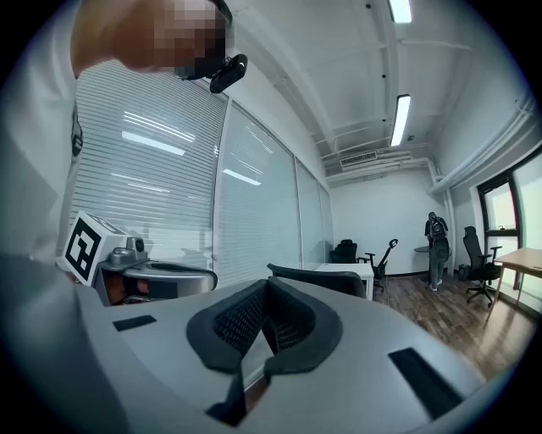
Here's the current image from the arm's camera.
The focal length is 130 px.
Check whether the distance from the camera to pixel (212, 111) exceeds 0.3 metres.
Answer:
yes
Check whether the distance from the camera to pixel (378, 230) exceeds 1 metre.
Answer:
yes
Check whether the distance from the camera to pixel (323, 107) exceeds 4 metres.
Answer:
no
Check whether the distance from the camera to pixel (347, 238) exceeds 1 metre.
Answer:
yes
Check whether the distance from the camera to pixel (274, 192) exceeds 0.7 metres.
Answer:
yes
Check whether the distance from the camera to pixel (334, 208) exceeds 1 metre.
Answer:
yes
